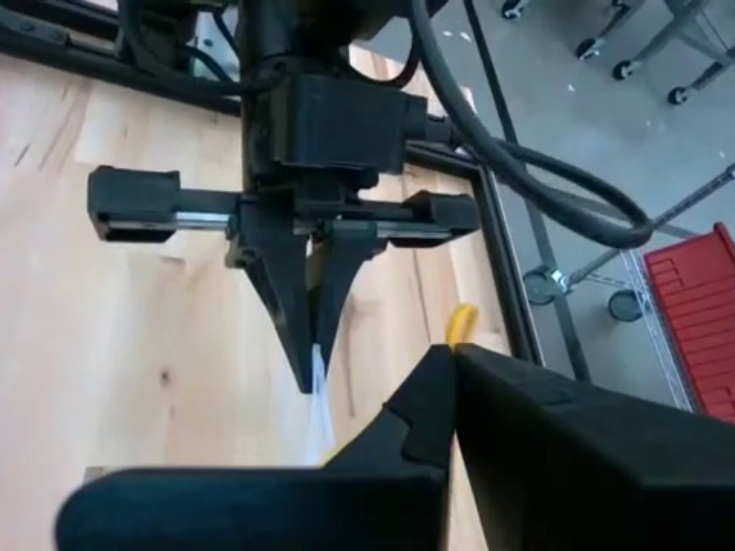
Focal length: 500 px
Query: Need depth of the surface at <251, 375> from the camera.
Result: About 37.6 centimetres from the camera.
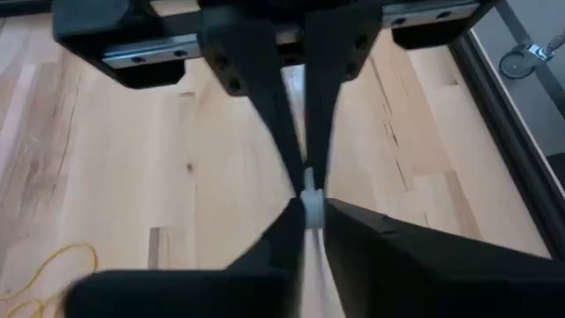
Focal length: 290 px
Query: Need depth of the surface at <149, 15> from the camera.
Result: About 12.0 centimetres from the camera.
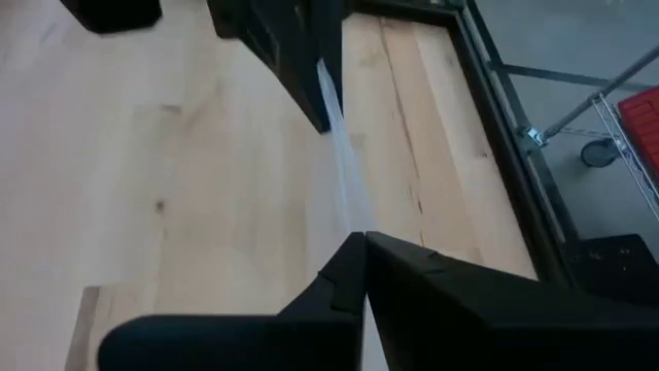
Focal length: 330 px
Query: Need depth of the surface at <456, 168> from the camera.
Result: About 33.6 centimetres from the camera.
